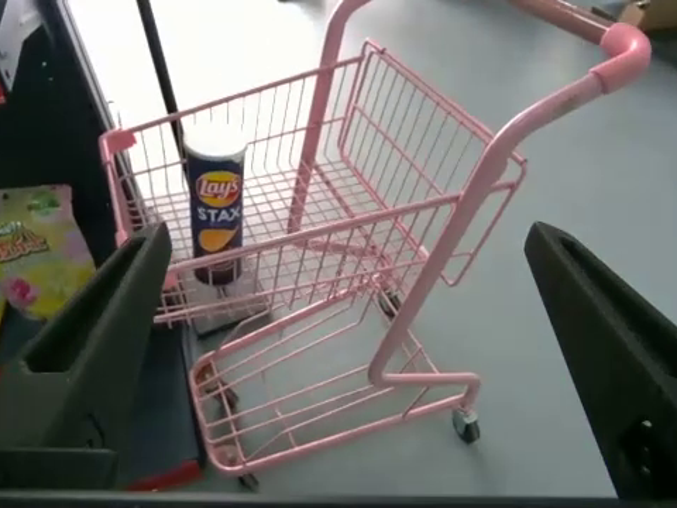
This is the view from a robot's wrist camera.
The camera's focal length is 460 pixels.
> depth of the spot at (296, 397)
Tell me briefly.
The depth is 1.16 m.
> depth of the spot at (573, 55)
Tell me briefly.
The depth is 2.65 m.
> depth of the spot at (257, 44)
Tell me briefly.
The depth is 2.51 m.
> depth of the spot at (347, 353)
Tell me briefly.
The depth is 1.26 m.
> depth of the spot at (665, 301)
Tell me briefly.
The depth is 1.49 m.
> depth of the spot at (382, 318)
Tell me briefly.
The depth is 1.34 m.
